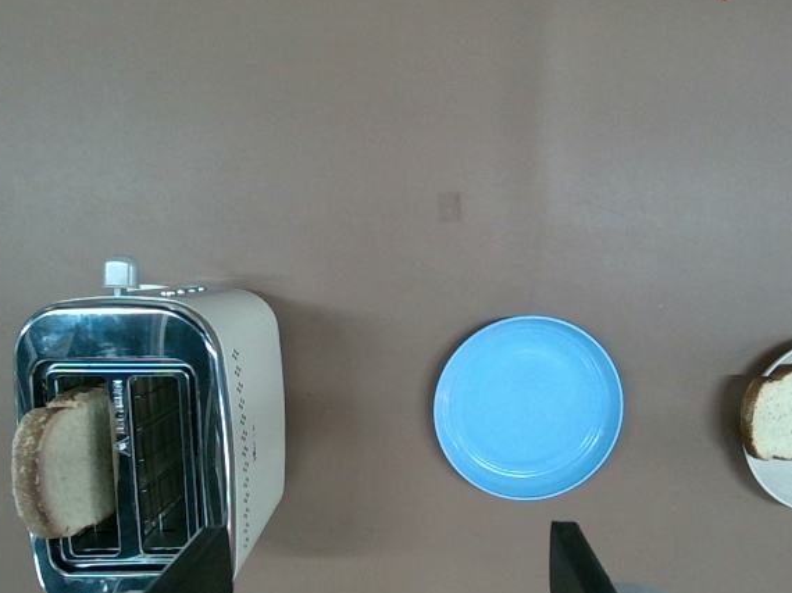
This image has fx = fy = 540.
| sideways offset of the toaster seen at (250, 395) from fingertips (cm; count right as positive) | -13.6 |
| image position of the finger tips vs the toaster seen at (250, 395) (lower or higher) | lower |
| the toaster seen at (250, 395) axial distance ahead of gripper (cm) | 27.8 |
